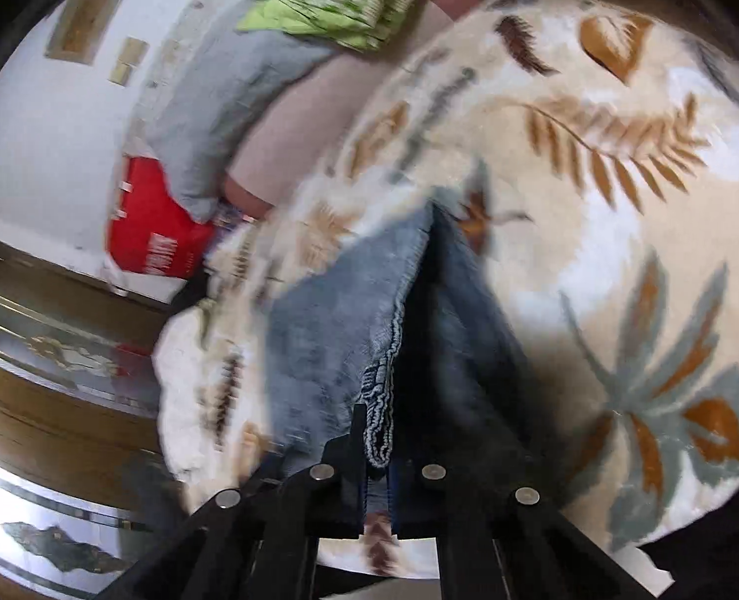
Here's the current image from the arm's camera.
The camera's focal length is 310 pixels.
Give me the depth of the surface at (562,137). Answer in inches. Number only. Answer: 5.9
What depth would a depth sensor at the camera report for the surface at (130,374), in inches? Number only. Answer: 37.6
Looking at this photo, is the surface at (554,140) or the surface at (187,368) farther from where the picture was taken? Answer: surface at (187,368)
